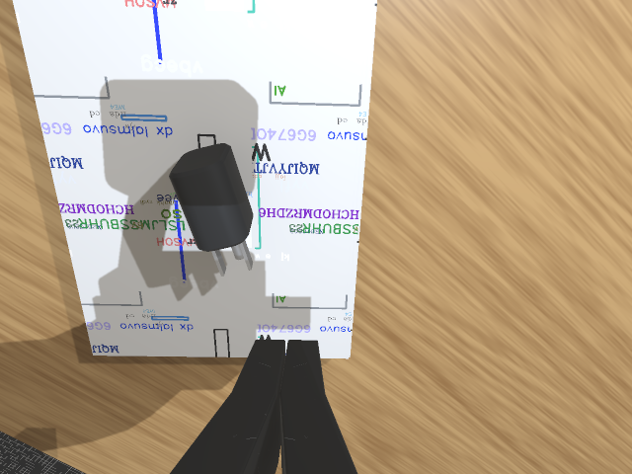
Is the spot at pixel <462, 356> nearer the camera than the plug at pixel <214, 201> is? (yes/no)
no
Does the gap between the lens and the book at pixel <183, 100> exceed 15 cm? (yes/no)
yes
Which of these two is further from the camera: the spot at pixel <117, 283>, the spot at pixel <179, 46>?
the spot at pixel <117, 283>
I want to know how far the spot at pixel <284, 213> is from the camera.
~23.8 cm
